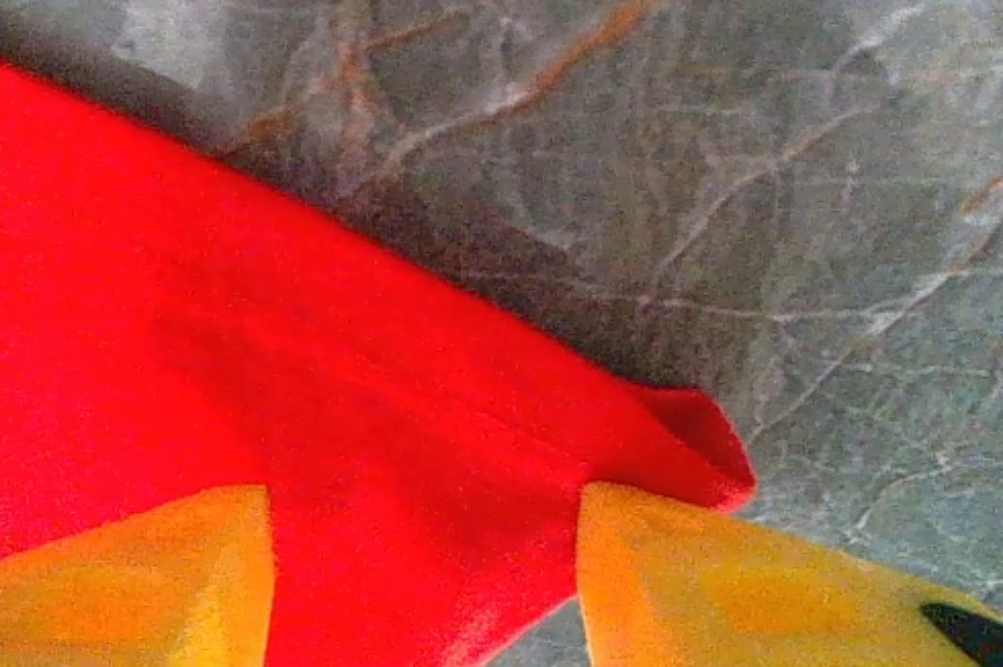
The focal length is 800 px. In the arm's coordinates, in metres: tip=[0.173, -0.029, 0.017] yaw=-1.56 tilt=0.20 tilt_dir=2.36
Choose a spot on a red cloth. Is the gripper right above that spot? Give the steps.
Red cloth: at (41, 326)
Going straight down, the gripper lands at: (427, 502)
Gap right in the image ≈ -0.044 m
Gap up in the image ≈ 0.021 m
Image right, in the arm's axes = (cos(yaw), sin(yaw)) = (cos(-1.56), sin(-1.56)) = (0.011, -1.000)
Image up, in the arm's axes = (-sin(yaw), cos(yaw)) = (1.000, 0.011)
Move = gap right * image right + gap up * image up = -0.044 * (0.011, -1.000) + 0.021 * (1.000, 0.011) = (0.021, 0.044) m
Target = tip + move = (0.173, -0.029) + (0.021, 0.044) = (0.194, 0.015) m
Length of the move = sqrt(0.021^2 + 0.044^2) = 0.049 m
Lined up (within 0.02 m)? 0.049 >= 0.02, so no
